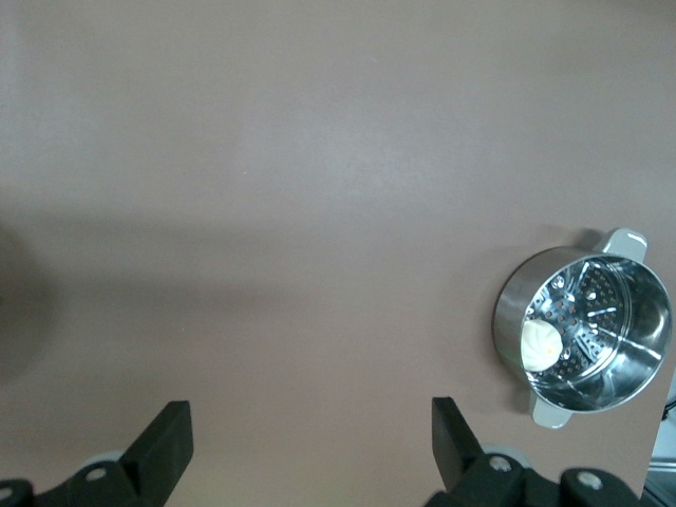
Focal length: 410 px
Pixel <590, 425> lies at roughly 688 mm from the camera.
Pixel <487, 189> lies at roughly 598 mm from the camera.
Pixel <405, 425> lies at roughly 649 mm from the camera.
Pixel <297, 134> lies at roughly 557 mm from the camera.
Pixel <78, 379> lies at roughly 582 mm from the camera.
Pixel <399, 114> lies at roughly 567 mm from the camera.
